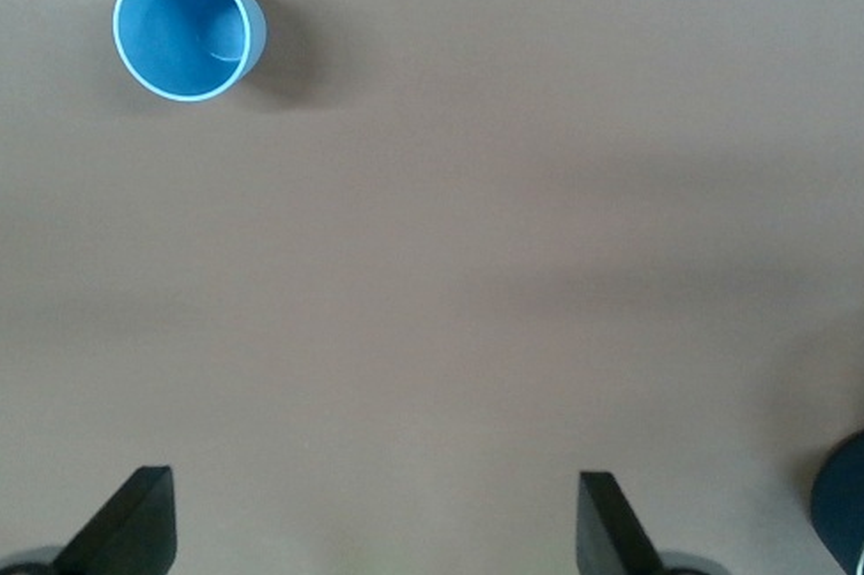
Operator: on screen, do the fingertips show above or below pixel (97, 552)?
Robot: Above
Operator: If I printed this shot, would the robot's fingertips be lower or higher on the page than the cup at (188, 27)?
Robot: Lower
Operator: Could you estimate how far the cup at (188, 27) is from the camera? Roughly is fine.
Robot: 48 centimeters
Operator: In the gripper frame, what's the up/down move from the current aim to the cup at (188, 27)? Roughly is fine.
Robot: Up 17 centimeters
